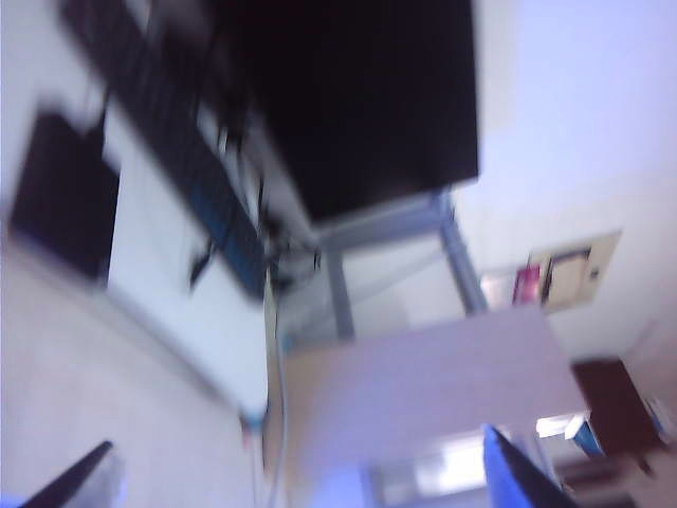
How far into the scene is point 604,441, counting from the camera (mm)?
Answer:
1816 millimetres
Depth of point 169,240 from the viewer (mm)?
Answer:
488 millimetres
I want to know how far point 85,487 is from the camera. (Unit: mm)
Answer:
81 millimetres
